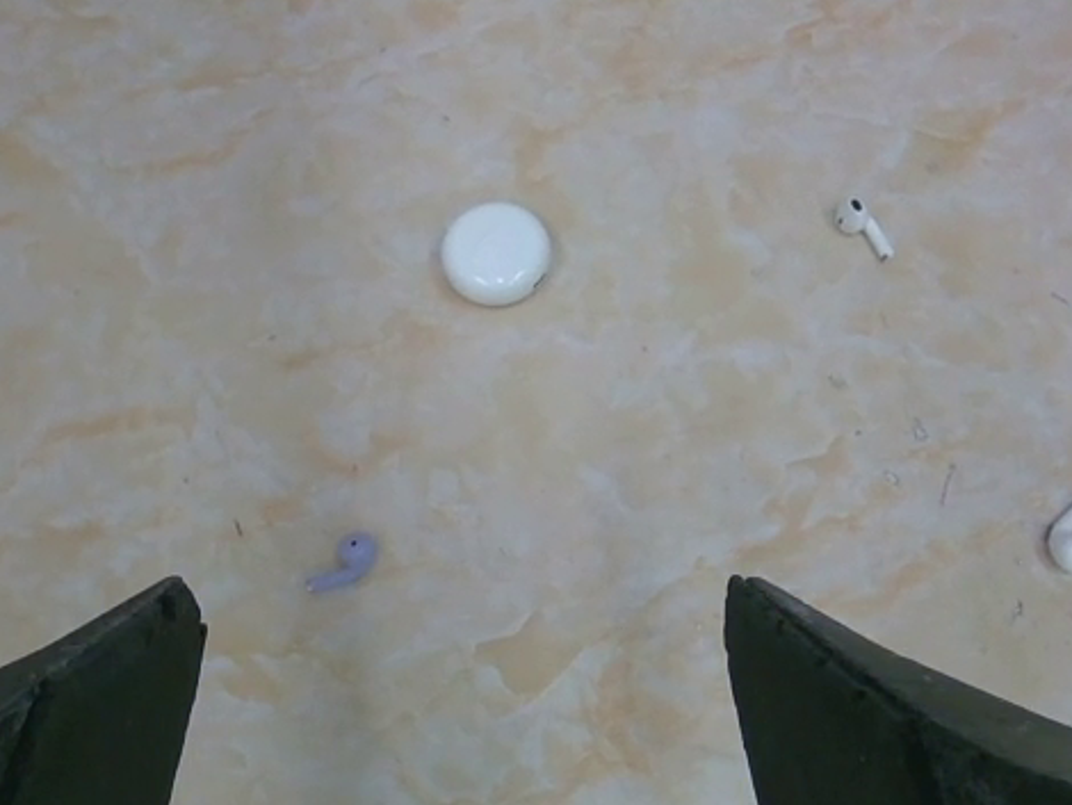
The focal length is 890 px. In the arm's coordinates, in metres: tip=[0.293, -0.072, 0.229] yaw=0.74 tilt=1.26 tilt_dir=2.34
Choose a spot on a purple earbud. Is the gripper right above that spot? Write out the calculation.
Purple earbud: at (359, 548)
Where the gripper would land: (523, 745)
Gap right in the image ≈ -0.066 m
Gap up in the image ≈ 0.078 m
Image right, in the arm's axes = (cos(yaw), sin(yaw)) = (cos(0.74), sin(0.74)) = (0.738, 0.674)
Image up, in the arm's axes = (-sin(yaw), cos(yaw)) = (-0.674, 0.738)
Move = gap right × image right + gap up × image up = -0.066 × (0.738, 0.674) + 0.078 × (-0.674, 0.738) = (-0.101, 0.013) m
Target = tip + move = (0.293, -0.072) + (-0.101, 0.013) = (0.192, -0.059) m
Length of the move = √((-0.101)² + 0.013²) = 0.102 m
Lined up (within 0.02 m)? 0.102 ≥ 0.02, so no
